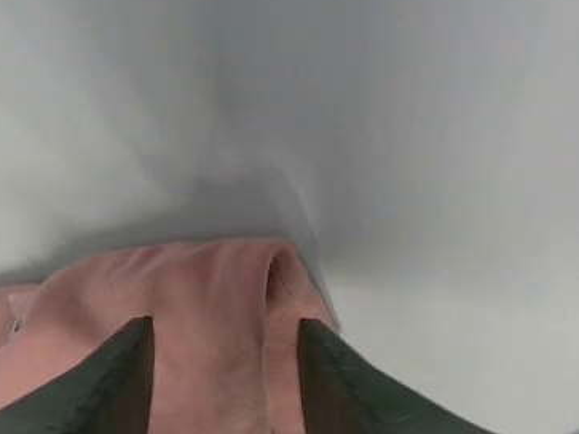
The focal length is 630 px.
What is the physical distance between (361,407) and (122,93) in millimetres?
96

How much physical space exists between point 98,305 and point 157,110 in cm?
5.0

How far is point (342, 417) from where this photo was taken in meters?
0.095

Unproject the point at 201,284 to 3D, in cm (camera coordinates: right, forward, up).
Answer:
(-2.1, 13.8, -1.5)

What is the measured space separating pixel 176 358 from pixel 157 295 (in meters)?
0.016

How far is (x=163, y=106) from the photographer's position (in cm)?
14.5

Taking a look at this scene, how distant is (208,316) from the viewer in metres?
0.139

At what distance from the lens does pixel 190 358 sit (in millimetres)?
143

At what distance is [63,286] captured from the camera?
147mm

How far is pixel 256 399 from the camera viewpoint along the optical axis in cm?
14.2

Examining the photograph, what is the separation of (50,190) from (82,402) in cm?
9.5

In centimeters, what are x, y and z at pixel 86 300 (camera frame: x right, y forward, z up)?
(-5.0, 14.5, -2.0)

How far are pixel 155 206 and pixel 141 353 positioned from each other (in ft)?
0.173

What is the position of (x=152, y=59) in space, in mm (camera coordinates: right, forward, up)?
(-32, 139, 37)

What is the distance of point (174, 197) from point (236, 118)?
0.028 metres

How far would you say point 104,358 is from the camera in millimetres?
105

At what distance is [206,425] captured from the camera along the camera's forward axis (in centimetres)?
14.6

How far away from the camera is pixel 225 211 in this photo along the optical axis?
158 mm
